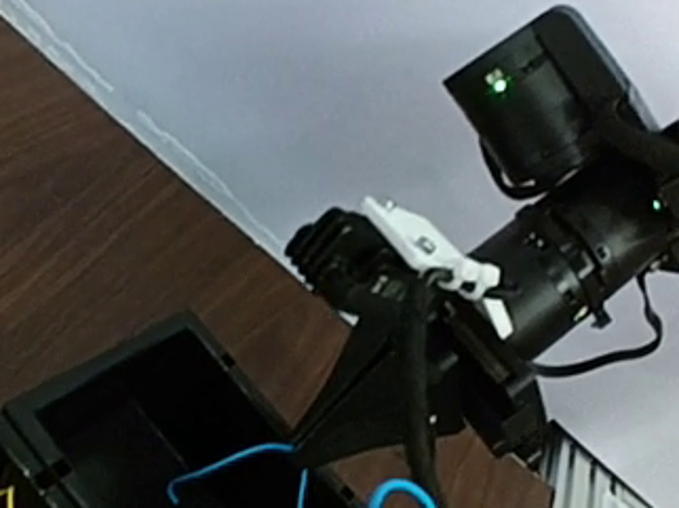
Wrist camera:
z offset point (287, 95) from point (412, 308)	321 mm
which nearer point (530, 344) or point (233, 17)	Point (530, 344)
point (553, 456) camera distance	611 mm
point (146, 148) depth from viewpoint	543 mm
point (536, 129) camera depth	288 mm
